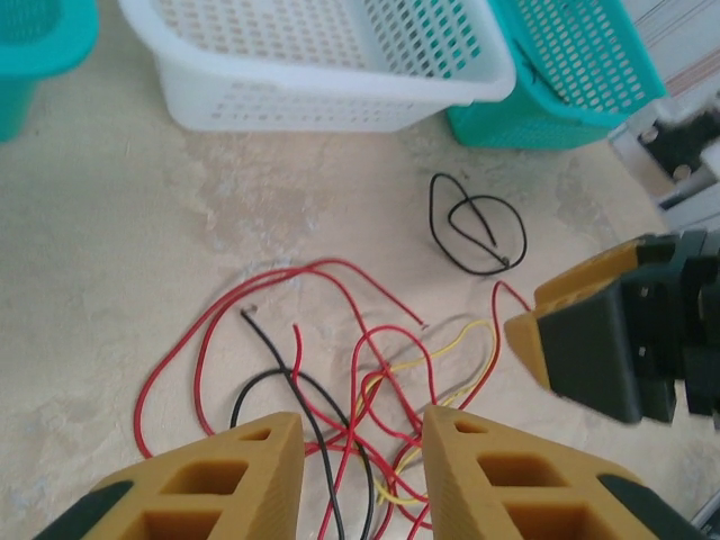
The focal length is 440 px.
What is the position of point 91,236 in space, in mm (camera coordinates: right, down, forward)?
(-148, -17, 244)

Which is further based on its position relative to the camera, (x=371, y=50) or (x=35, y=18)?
(x=371, y=50)

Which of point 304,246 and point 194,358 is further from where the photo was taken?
point 304,246

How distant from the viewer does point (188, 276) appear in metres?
0.26

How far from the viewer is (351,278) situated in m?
0.32

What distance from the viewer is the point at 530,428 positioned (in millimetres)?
356

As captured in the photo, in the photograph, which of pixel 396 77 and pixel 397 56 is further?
pixel 397 56

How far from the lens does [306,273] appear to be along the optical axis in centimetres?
30.3

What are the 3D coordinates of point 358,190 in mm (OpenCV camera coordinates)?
(2, -61, 351)

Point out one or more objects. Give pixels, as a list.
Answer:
- pale yellow cable (448, 348)
- black cable (296, 389)

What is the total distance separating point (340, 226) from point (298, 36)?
0.17 metres

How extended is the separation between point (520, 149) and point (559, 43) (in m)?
0.17

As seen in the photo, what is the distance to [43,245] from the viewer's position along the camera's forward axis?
23.2 cm

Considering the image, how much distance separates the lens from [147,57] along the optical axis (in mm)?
298

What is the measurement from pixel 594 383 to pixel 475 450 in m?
0.14

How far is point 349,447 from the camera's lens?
10.52 inches

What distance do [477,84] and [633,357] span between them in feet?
0.66

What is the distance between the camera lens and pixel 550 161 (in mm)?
508
